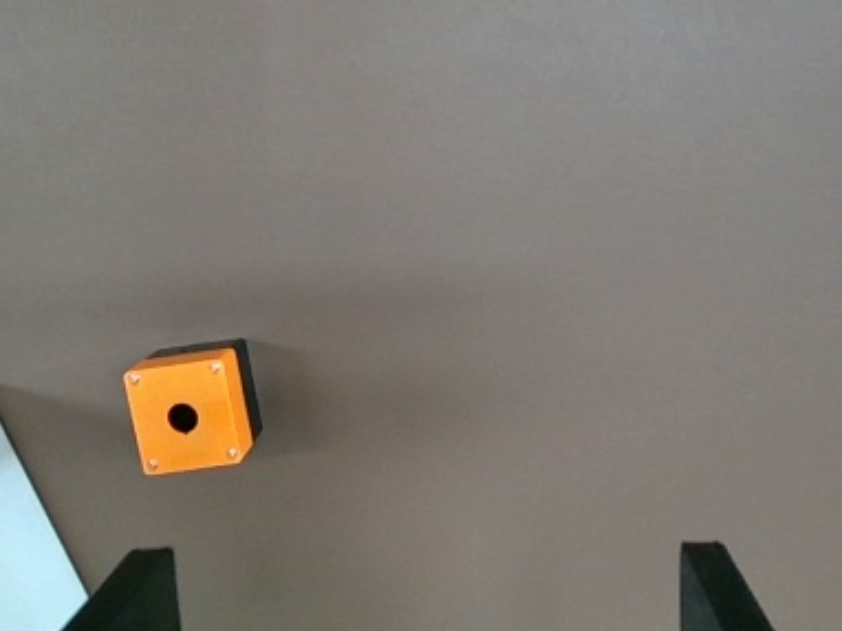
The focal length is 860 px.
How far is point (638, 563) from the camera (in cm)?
68.3
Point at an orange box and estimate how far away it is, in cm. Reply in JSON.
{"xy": [195, 409], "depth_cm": 59.8}
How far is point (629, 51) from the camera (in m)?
0.62
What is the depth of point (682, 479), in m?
0.67
